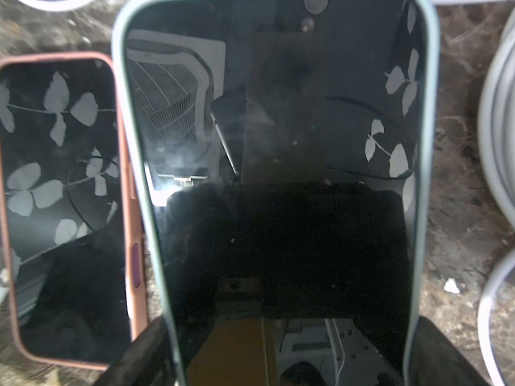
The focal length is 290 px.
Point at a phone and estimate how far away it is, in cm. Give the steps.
Position in the image: (70, 214)
Edges: (51, 53), (87, 367)
Apparent size = √((87 - 51)² + (367 - 53)²) = 316 px
Actual size ≈ 15.5 cm
Distance = focal length · actual size / apparent size = 290 · 15.5 / 316 = 14.2 cm
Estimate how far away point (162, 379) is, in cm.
8.2
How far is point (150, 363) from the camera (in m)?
0.075
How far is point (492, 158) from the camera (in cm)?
11.3
